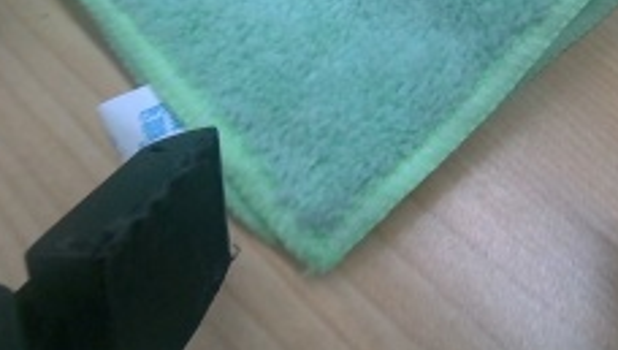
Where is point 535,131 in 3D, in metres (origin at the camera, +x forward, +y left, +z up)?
(0.127, -0.051, 0.010)

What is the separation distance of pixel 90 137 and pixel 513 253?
4.02 inches

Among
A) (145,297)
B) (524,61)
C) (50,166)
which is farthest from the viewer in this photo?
(50,166)

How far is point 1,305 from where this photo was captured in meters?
0.068

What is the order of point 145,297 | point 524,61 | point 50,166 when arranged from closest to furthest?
point 145,297
point 524,61
point 50,166

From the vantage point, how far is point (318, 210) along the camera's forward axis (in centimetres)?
11.6

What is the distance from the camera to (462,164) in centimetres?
12.8

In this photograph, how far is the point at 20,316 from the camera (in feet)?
0.222

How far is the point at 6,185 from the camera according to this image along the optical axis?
0.150m

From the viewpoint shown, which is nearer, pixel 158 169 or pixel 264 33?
pixel 158 169

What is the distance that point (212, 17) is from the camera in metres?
0.131

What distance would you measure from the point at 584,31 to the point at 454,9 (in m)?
0.036

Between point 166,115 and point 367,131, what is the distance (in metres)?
0.045

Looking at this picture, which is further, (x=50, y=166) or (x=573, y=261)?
(x=50, y=166)

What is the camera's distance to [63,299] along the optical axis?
0.069m

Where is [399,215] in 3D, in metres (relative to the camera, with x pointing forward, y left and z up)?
(0.127, -0.020, -0.009)

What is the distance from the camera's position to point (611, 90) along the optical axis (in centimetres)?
12.7

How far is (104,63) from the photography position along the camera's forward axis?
158 mm

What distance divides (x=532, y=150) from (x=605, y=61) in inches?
1.18

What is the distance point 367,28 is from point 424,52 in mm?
14

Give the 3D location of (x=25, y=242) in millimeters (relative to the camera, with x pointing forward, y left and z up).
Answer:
(143, 61, -14)

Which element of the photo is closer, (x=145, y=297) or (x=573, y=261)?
(x=145, y=297)
